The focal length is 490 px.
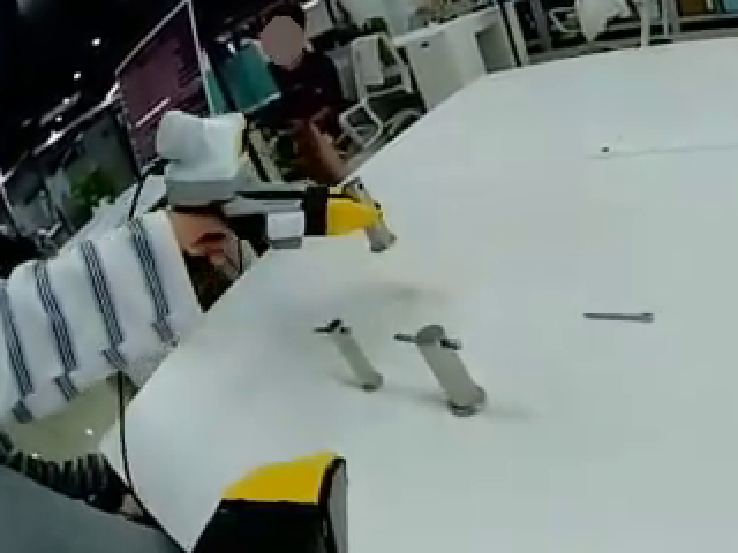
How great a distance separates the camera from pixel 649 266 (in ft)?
1.096

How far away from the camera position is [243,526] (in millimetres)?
119

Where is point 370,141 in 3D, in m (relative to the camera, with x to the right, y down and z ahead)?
(-0.017, -0.722, 2.606)

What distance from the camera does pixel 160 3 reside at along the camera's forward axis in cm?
165.9

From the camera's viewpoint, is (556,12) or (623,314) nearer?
(623,314)

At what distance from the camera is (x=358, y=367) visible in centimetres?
37.1

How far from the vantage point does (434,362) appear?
295 millimetres

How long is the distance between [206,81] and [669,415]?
762 mm

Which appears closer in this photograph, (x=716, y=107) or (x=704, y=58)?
(x=716, y=107)

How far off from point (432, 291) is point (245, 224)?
0.182 meters

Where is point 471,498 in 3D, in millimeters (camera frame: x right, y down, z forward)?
(51, 129, 259)

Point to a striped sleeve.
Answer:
[17, 360]

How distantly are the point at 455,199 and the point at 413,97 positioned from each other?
328.6cm

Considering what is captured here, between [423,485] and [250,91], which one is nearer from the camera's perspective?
[423,485]

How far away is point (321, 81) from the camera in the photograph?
235.3cm

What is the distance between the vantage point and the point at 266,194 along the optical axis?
424mm

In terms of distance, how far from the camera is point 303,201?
0.402 metres

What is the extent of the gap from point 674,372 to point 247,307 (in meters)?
0.502
